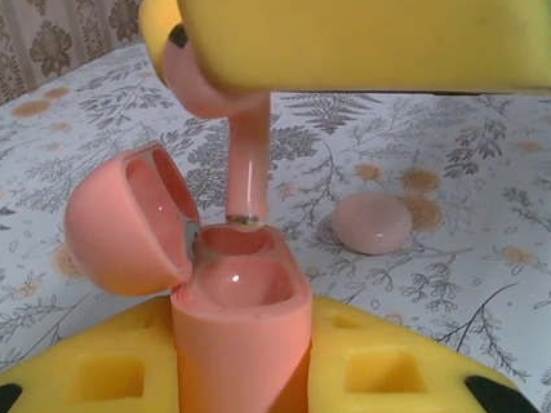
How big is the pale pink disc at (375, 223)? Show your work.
Actual size ≈ 4.9 cm
Opposite edges: (332, 223), (412, 223)
Apparent size = 412 - 332 = 80 px
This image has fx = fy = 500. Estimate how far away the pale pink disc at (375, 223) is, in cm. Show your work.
Depth = focal length · actual size / apparent size = 500 · 4.9 / 80 = 30.6 cm
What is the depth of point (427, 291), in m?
0.284
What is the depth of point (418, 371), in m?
0.063
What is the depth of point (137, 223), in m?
0.065
